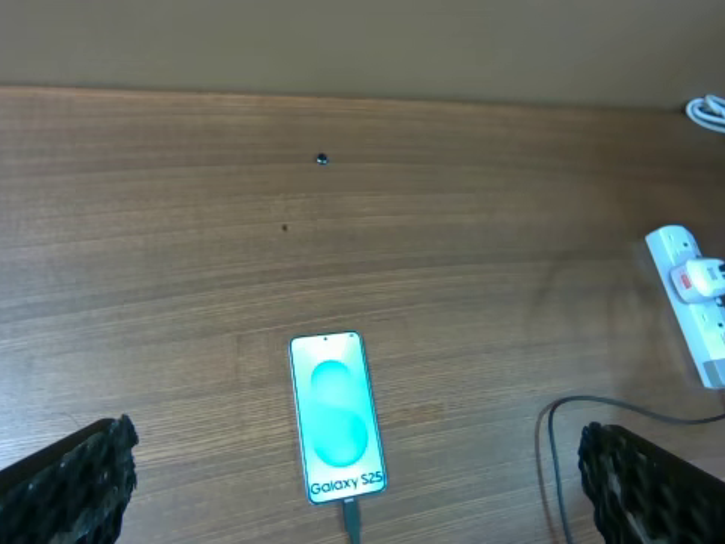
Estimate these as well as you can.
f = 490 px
### In this photo, which edge of the phone faces toward the socket: left or right?
right

### If a sideways scanning beam hits the phone after the socket, is it travelling toward the left or right?
left

### Would the socket have a smaller row number than the phone in an image array where row 0 is the top?
yes

